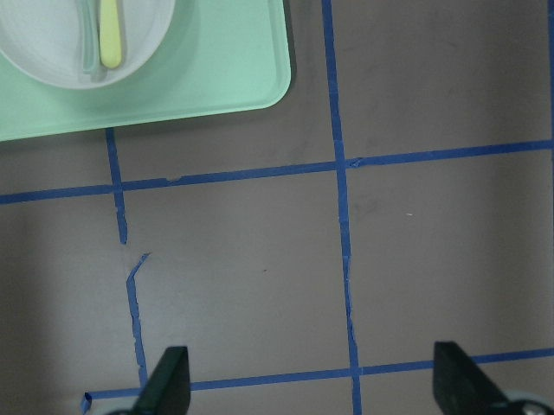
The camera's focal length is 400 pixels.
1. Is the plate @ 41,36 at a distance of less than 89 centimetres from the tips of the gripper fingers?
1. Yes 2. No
1
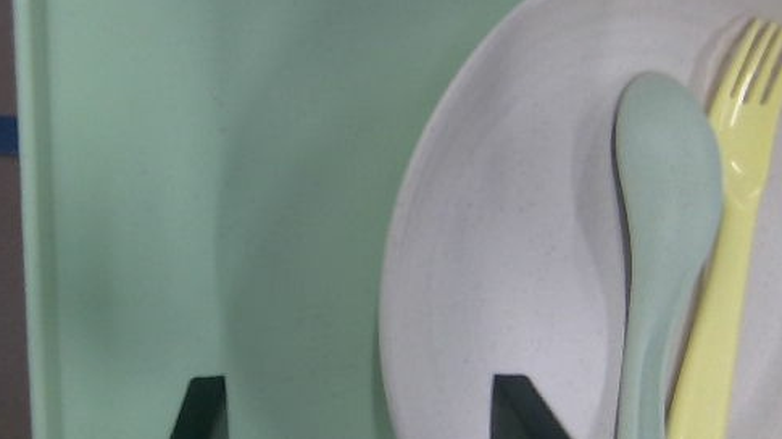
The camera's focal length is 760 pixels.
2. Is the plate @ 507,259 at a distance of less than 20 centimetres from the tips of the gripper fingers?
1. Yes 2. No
1
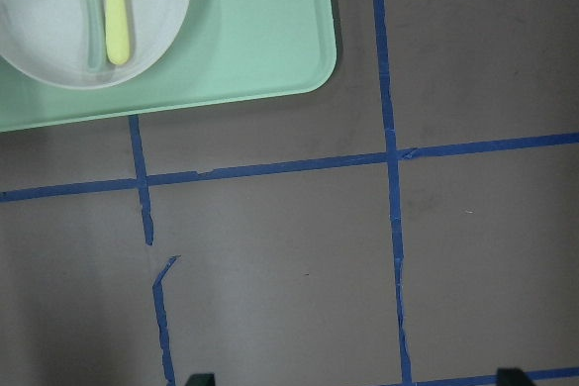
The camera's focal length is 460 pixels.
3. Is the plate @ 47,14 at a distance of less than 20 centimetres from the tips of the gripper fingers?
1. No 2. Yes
1
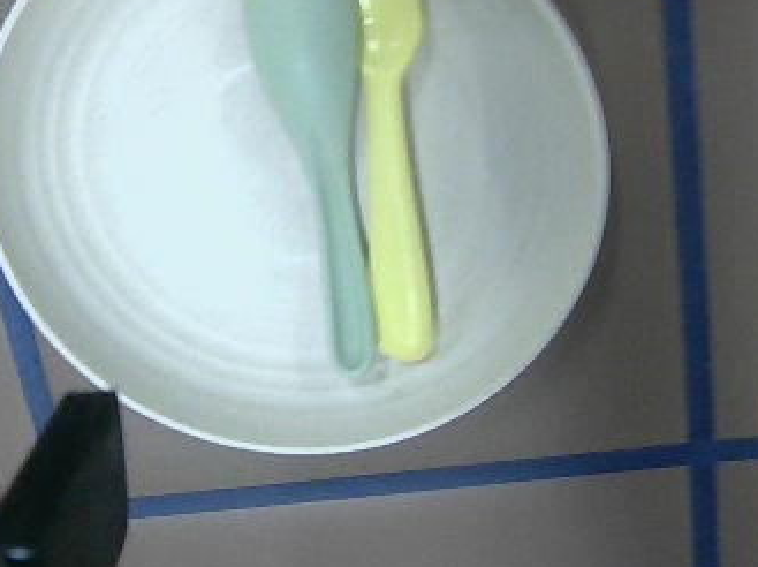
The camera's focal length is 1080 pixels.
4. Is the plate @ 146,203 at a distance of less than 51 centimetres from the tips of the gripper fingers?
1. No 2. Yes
2
